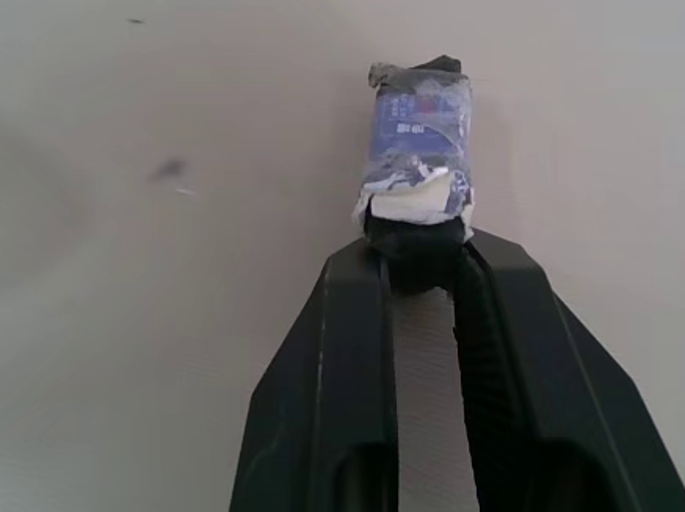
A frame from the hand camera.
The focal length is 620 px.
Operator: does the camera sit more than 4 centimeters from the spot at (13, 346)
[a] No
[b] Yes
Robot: b
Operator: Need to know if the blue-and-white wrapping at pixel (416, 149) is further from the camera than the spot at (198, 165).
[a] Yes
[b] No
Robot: b
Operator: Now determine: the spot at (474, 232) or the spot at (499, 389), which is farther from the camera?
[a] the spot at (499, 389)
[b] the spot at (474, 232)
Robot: b
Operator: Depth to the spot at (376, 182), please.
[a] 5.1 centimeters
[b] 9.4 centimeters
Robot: b
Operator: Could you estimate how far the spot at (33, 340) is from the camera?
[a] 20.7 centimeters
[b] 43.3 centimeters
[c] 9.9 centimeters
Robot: c
